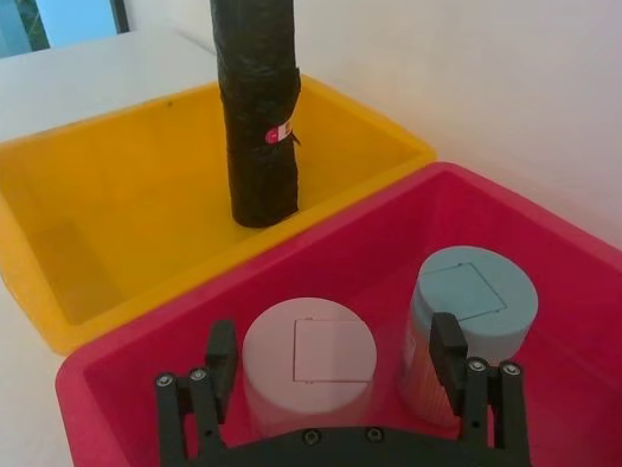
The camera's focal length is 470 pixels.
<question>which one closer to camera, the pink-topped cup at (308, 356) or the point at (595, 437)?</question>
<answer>The pink-topped cup at (308, 356)</answer>
